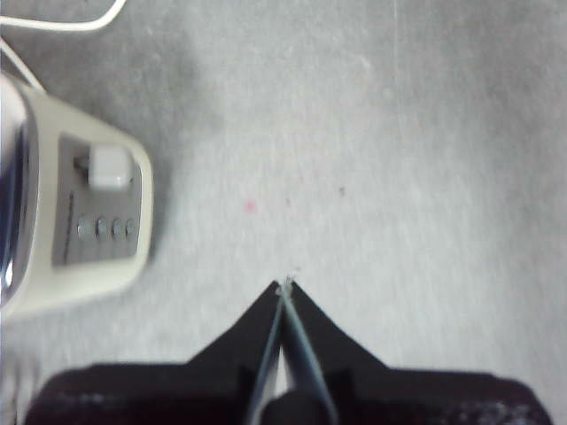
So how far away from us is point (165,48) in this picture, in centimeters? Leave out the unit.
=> 40.0
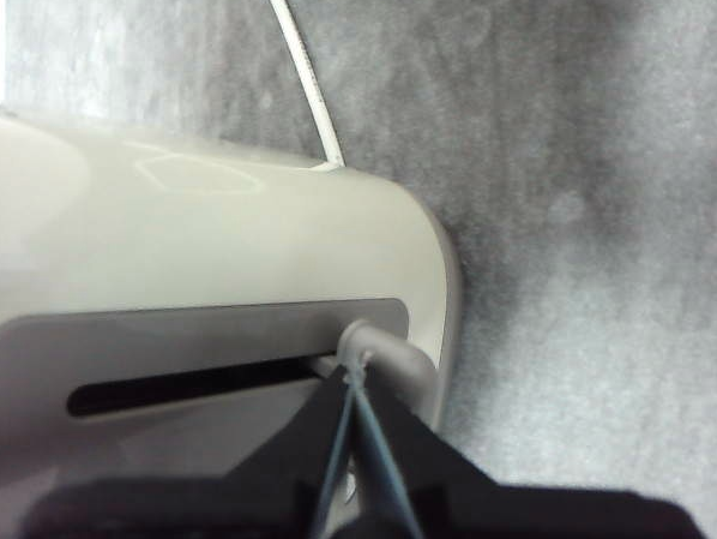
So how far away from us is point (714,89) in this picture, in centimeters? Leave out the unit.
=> 14.3
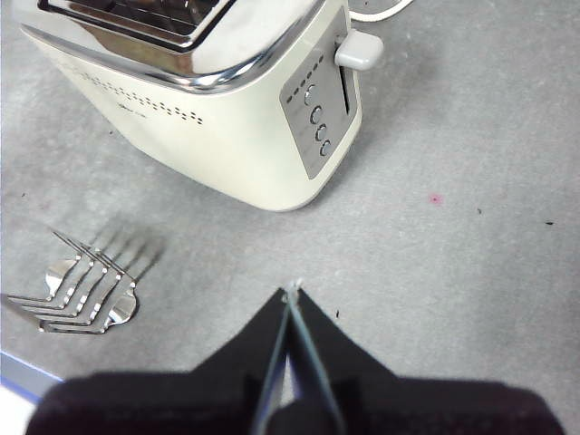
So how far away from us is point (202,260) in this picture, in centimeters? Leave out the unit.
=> 38.4
